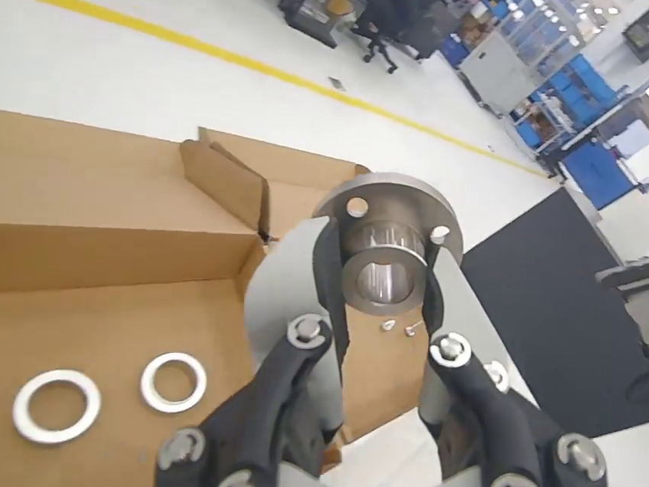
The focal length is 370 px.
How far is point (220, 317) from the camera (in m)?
0.366
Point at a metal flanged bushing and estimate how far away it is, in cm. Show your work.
Position in the image: (389, 215)
Edge pixels: (341, 259), (455, 216)
Span in the image = √((455 − 341)² + (259 − 216)²) = 122 px
True span ≈ 4.4 cm
Depth = focal length × true span / span in the image = 370 × 4.4 / 122 = 13.3 cm
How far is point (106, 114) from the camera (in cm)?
127.2
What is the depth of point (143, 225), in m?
0.300
